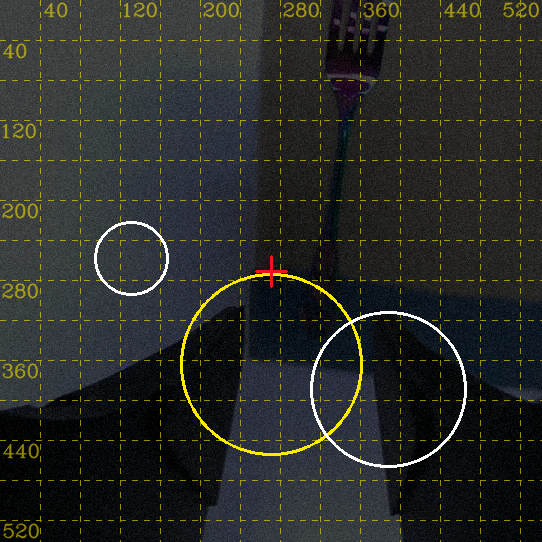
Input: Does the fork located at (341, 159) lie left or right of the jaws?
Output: right
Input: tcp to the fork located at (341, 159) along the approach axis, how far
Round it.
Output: That'd be 12 cm.
